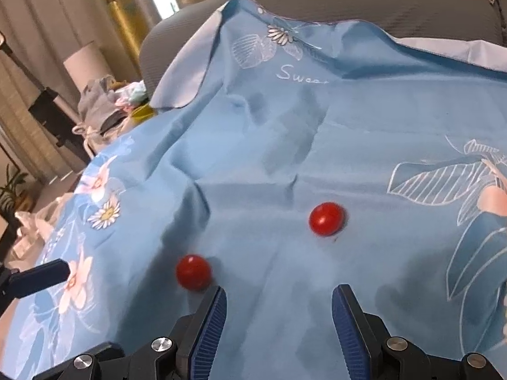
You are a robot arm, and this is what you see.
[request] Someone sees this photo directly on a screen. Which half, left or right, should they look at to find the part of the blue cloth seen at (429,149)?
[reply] Right.
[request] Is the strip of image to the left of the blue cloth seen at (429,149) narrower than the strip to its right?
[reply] No.
